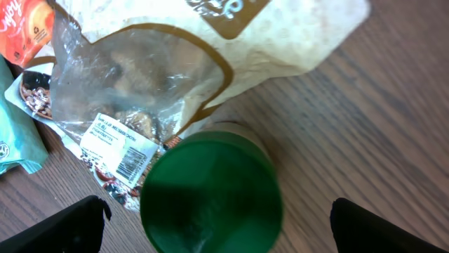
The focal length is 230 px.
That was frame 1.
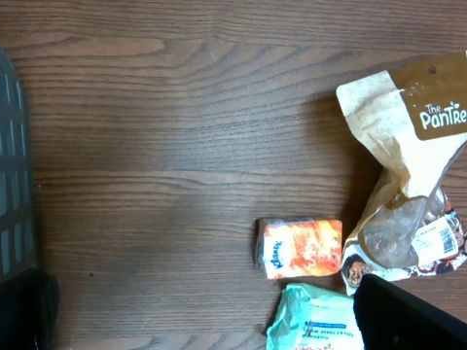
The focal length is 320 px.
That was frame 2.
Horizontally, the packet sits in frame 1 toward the left.
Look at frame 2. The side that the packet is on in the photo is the right.
